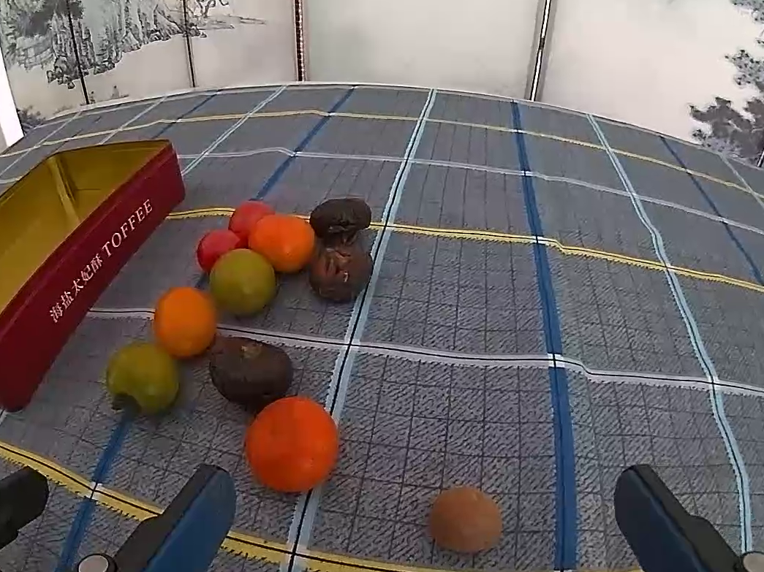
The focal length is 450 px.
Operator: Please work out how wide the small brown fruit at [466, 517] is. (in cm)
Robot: That'd be about 2.7 cm.
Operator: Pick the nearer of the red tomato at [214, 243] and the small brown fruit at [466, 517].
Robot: The small brown fruit is the nearer one.
